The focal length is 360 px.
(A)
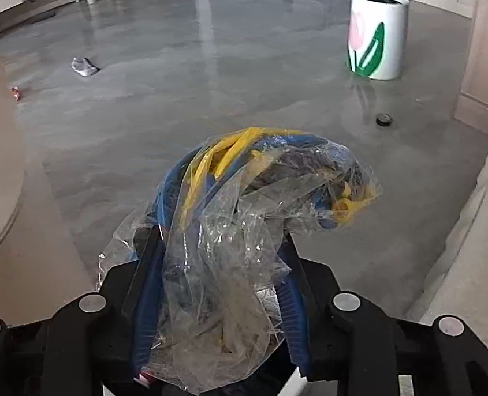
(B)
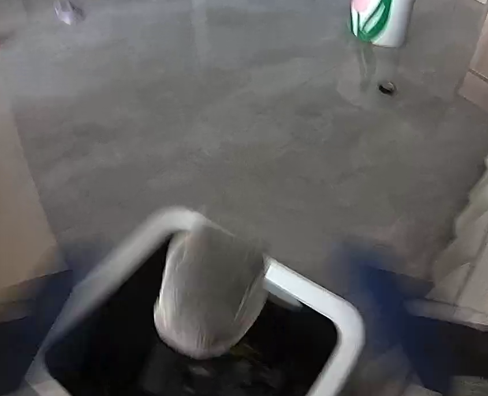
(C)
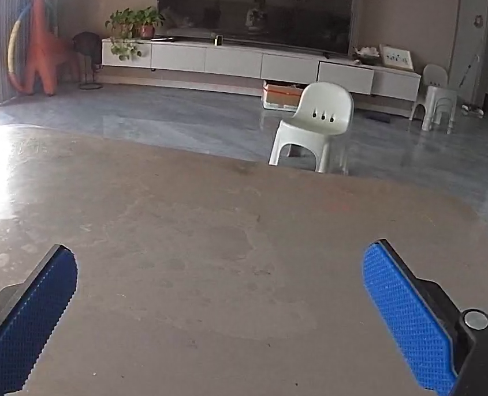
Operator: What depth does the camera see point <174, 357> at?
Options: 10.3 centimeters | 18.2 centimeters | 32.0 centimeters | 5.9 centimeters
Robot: 32.0 centimeters
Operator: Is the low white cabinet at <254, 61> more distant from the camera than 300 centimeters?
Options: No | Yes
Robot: No
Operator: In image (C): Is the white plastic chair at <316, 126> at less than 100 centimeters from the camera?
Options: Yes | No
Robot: No
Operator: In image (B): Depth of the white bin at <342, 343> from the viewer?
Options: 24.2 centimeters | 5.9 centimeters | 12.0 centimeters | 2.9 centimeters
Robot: 24.2 centimeters
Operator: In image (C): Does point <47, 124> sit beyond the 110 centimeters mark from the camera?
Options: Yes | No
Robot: Yes
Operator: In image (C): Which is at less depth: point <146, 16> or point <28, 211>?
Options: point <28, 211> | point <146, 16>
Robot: point <28, 211>
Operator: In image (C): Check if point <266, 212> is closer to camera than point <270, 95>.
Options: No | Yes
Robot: Yes
